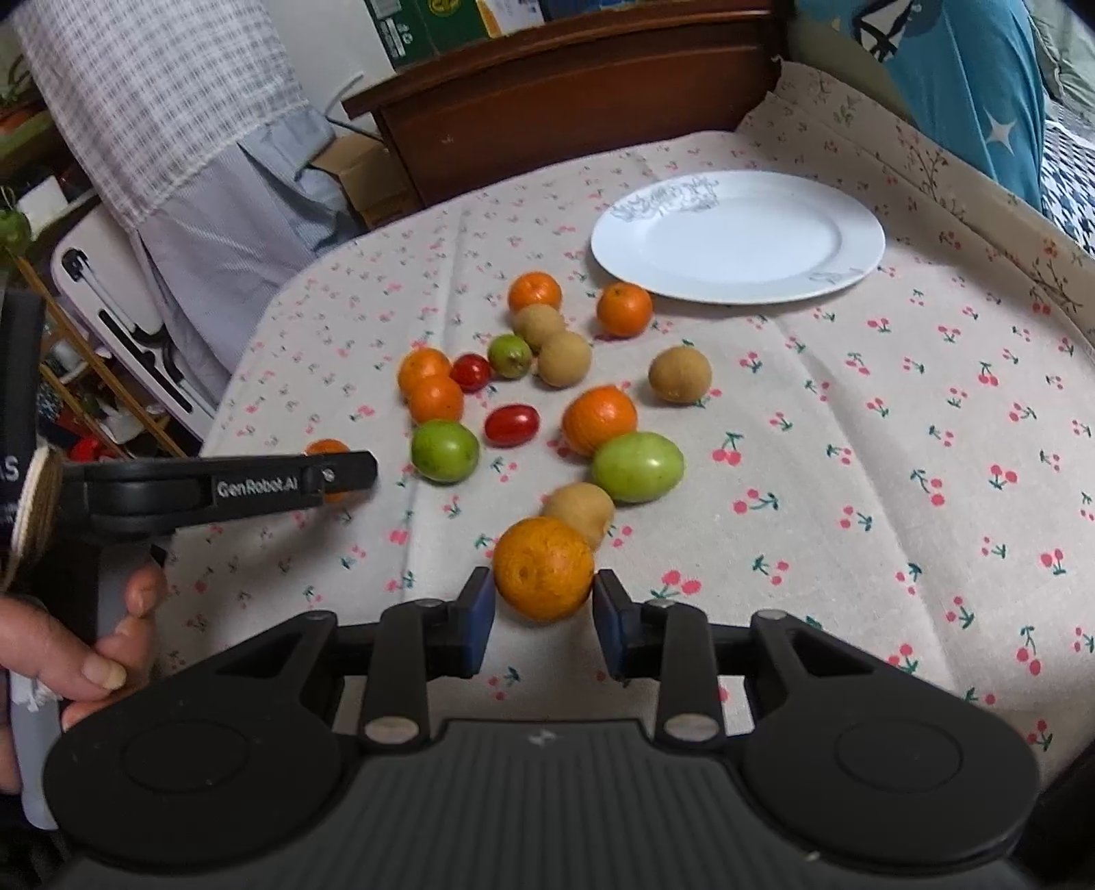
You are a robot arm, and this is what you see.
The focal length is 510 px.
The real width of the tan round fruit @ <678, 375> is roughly 1.1 inches.
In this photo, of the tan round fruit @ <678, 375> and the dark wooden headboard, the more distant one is the dark wooden headboard.
